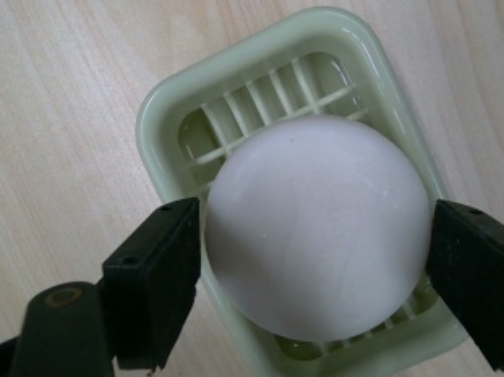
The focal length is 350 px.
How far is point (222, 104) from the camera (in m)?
0.127
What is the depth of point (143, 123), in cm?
11.3
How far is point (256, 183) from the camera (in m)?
0.078
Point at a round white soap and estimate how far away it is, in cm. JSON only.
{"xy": [316, 235], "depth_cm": 7.8}
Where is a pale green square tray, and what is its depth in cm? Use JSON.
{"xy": [310, 68], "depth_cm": 12.9}
